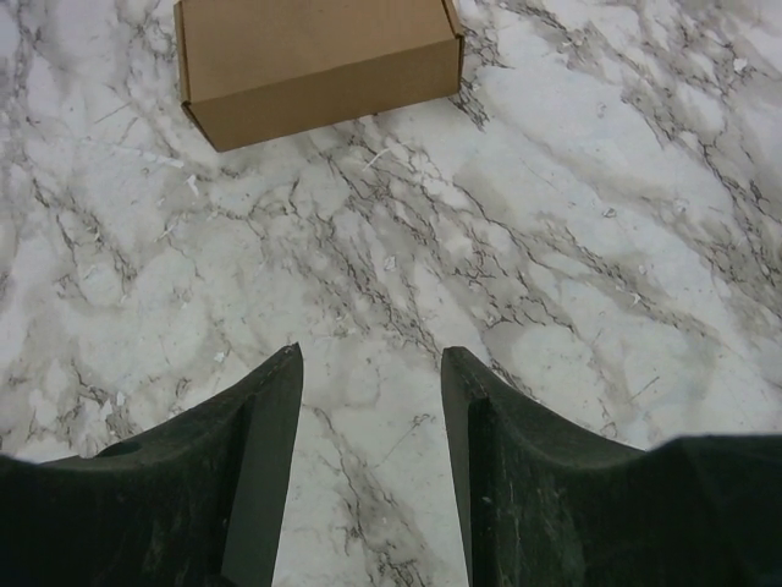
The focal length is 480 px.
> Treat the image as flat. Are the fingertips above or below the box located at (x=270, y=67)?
below
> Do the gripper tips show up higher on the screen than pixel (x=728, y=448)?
yes
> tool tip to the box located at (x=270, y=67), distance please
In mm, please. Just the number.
236
